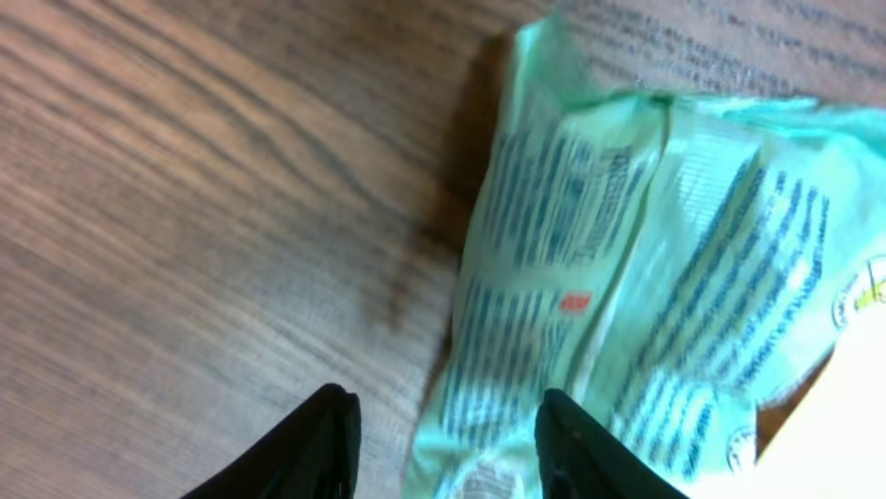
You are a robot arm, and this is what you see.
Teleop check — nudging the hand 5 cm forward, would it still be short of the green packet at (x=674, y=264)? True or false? false
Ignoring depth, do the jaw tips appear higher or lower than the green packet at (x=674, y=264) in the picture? The jaw tips are lower in the picture.
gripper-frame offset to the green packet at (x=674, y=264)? Move 0.053 m to the right, 0.025 m up and 0.019 m forward.
